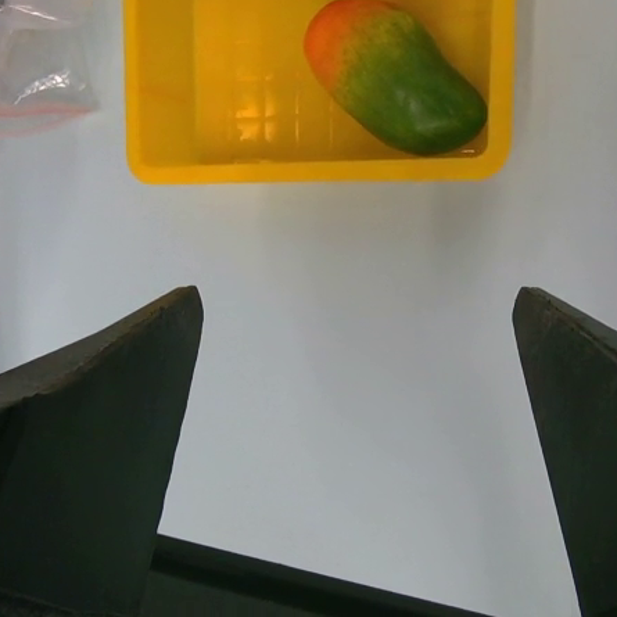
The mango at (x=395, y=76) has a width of 0.062 meters.
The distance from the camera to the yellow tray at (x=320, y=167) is 0.312 meters.
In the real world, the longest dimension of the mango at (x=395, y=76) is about 0.107 meters.
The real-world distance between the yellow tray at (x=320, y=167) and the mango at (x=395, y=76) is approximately 0.065 meters.
